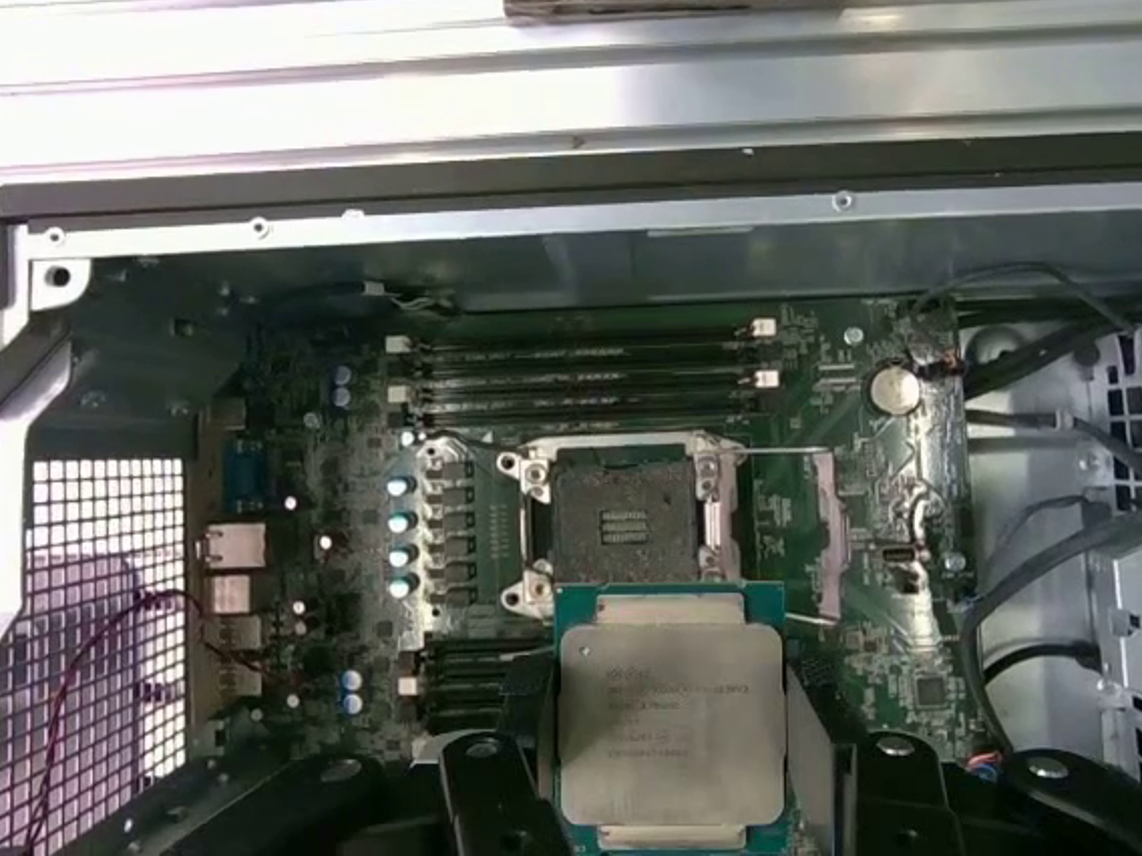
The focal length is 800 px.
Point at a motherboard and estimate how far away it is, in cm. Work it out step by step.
Pixel: (435, 473)
Opposite edges: (208, 529), (968, 529)
Apparent span = 968 - 208 = 760 px
Real span ~ 30.0 cm
Depth = focal length * real span / apparent span = 800 * 30.0 / 760 = 31.6 cm
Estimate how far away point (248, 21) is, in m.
0.37
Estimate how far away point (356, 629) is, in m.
0.33
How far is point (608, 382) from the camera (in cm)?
33.1
